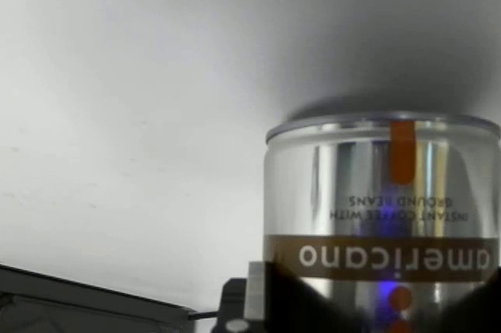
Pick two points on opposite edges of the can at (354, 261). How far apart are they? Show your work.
Real size ≈ 6.6 cm
Opposite edges: (265, 259), (497, 265)
Size in the image = √((497 - 265)² + (265 - 259)²) = 232 px
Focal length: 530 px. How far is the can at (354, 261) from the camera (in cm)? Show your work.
Depth = focal length · real size / size in the image = 530 · 6.6 / 232 = 15.1 cm
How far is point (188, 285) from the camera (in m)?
0.49
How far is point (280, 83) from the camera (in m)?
0.17
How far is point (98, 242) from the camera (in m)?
0.35
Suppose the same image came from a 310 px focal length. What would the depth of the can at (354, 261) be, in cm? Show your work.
Depth = focal length · real size / size in the image = 310 · 6.6 / 232 = 8.8 cm
